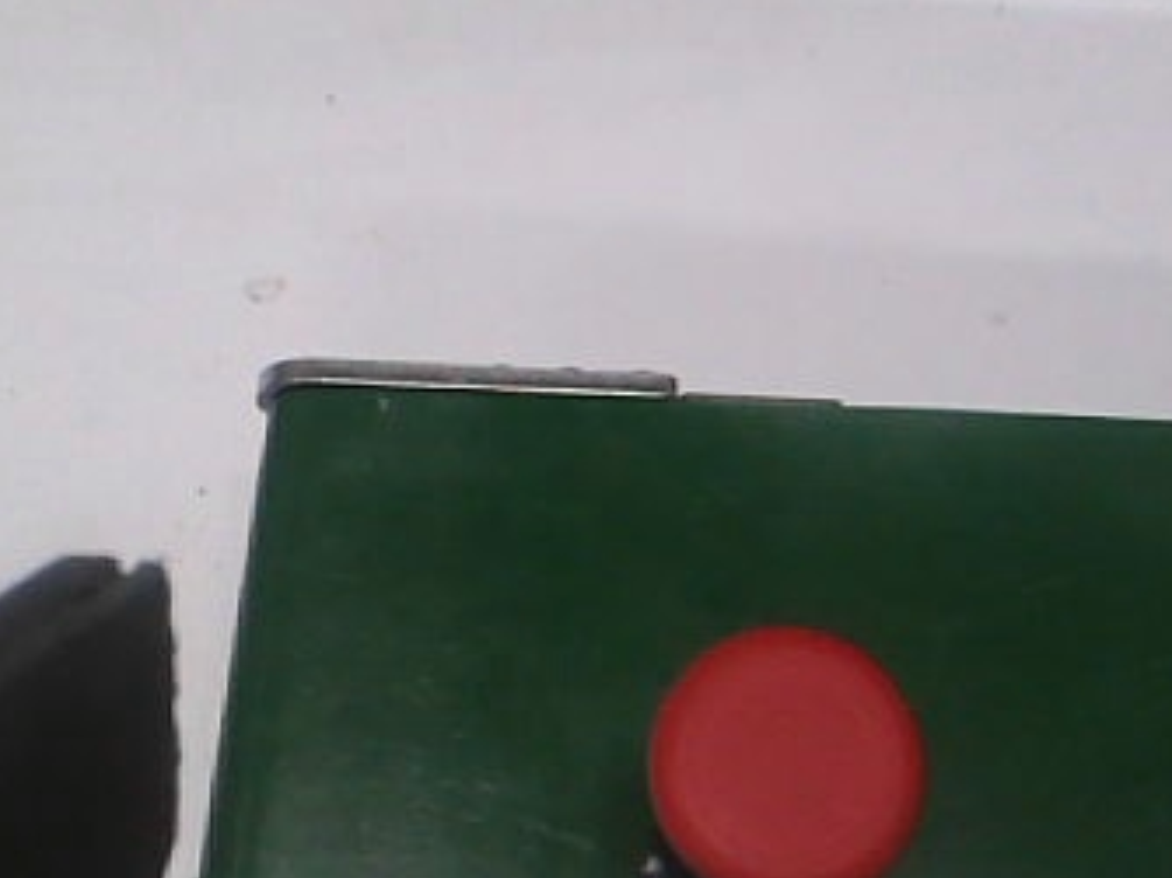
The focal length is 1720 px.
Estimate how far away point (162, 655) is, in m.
0.11
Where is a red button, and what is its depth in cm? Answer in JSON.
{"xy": [785, 750], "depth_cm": 24.7}
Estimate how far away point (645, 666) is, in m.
0.31
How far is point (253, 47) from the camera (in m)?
0.44
